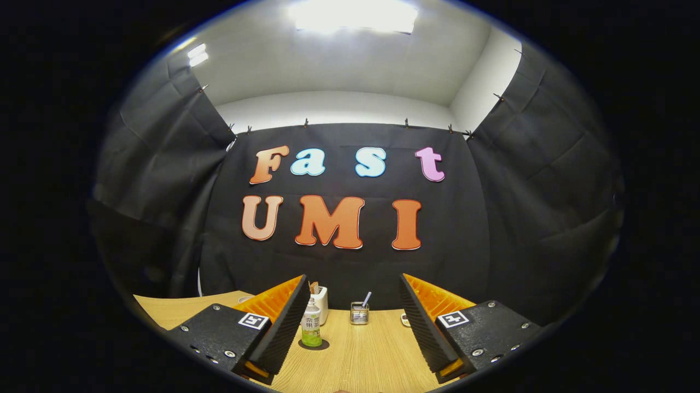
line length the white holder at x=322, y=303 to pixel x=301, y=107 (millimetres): 2773
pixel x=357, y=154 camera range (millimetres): 1139
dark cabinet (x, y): No dark cabinet in this image
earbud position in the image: No earbud visible
